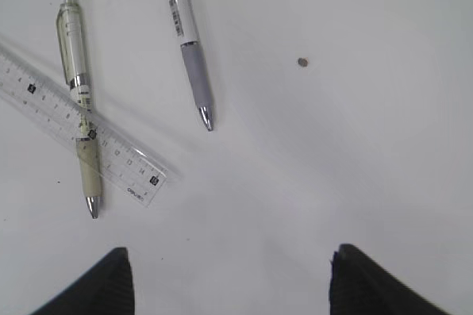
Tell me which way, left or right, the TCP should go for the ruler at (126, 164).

From what I can see, left.

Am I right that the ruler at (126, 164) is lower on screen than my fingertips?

No.

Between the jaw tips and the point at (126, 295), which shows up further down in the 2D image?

In the 2D image, the point at (126, 295) appears further down.

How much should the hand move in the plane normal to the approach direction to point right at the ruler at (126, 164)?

It's 6.4 cm to the left and 2.4 cm down in the gripper's frame.

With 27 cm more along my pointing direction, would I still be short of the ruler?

No

